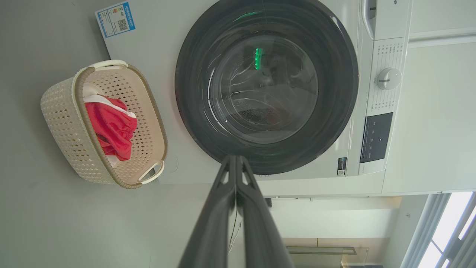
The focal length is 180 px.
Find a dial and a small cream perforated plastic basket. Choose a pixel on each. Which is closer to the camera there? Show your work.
Dial: pixel (389, 79), depth ≈ 46.0 cm
Small cream perforated plastic basket: pixel (149, 137), depth ≈ 51.3 cm
Comparison: 46.0 < 51.3
Answer: dial
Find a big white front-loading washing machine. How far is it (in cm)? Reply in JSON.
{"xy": [272, 72], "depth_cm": 48.4}
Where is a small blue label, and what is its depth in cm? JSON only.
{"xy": [114, 17], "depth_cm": 45.0}
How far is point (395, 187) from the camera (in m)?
1.09
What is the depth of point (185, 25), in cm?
43.8
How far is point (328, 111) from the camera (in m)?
0.47
